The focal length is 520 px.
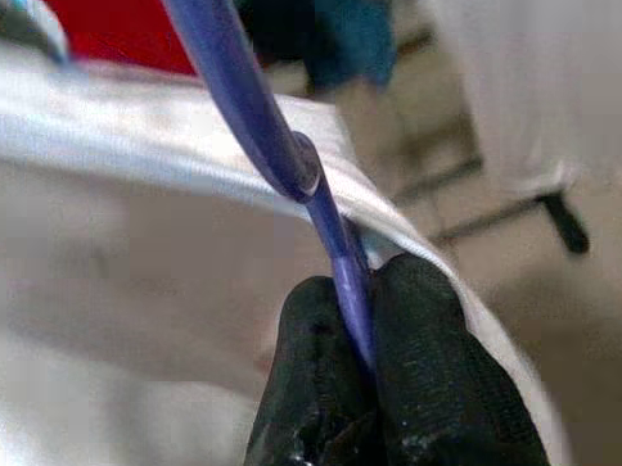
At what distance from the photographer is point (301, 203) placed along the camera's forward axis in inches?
2.92

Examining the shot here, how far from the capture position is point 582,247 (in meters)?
0.856

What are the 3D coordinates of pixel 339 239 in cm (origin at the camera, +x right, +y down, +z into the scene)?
(0.5, 0.1, 7.9)

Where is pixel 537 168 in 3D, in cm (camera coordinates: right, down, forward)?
(35.1, -9.9, 78.5)

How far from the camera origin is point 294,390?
0.201 feet

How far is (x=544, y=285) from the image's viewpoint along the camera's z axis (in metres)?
0.835

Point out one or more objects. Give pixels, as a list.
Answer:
- blue hanger (261, 104)

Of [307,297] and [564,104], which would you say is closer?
[307,297]

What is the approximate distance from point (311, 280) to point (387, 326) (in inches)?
0.66

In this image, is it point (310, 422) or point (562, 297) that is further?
point (562, 297)

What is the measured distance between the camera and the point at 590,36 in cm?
58.6

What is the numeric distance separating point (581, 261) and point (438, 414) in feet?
2.948

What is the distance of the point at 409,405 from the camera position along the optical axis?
0.193 ft

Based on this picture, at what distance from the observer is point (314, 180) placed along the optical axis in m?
0.072

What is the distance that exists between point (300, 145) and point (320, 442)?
3.6cm

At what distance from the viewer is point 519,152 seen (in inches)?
29.77
